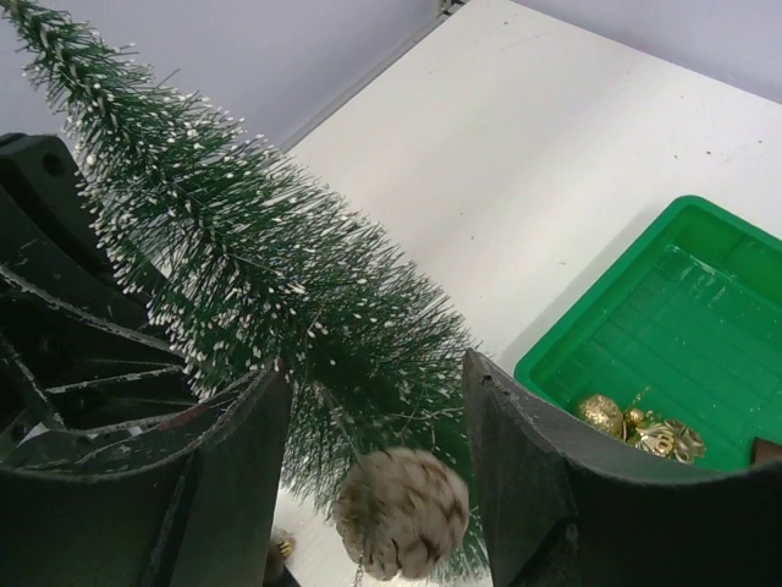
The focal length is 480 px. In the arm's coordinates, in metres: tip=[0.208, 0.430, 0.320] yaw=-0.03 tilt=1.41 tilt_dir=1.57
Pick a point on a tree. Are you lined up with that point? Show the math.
Tree: pixel (286, 281)
Spot straight below the gripper: (380, 365)
Error right in the picture ≈ -0.024 m
Error up in the picture ≈ 0.017 m
Picture right, in the arm's axes = (cos(yaw), sin(yaw)) = (cos(-0.03), sin(-0.03)) = (1.000, -0.030)
Picture up, in the arm's axes = (-sin(yaw), cos(yaw)) = (0.030, 1.000)
Move = error right · picture right + error up · picture up = -0.024 · (1.000, -0.030) + 0.017 · (0.030, 1.000) = (-0.023, 0.018) m
Goal = tip + move = (0.208, 0.430) + (-0.023, 0.018) = (0.185, 0.448) m
Distance to move = √((-0.023)² + 0.018²) = 0.029 m
Lined up (within 0.02 m)? 0.029 ≥ 0.02, so no
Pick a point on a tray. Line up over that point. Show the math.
Tray: pixel (675, 335)
Spot straight below the gripper: (380, 365)
Error right in the picture ≈ 0.221 m
Error up in the picture ≈ 0.135 m
Picture right, in the arm's axes = (cos(yaw), sin(yaw)) = (cos(-0.03), sin(-0.03)) = (1.000, -0.030)
Picture up, in the arm's axes = (-sin(yaw), cos(yaw)) = (0.030, 1.000)
Move = error right · picture right + error up · picture up = 0.221 · (1.000, -0.030) + 0.135 · (0.030, 1.000) = (0.225, 0.128) m
Goal = tip + move = (0.208, 0.430) + (0.225, 0.128) = (0.433, 0.558) m
Distance to move = √(0.225² + 0.128²) = 0.259 m
Already lined up (within 0.02 m)? 0.259 ≥ 0.02, so no
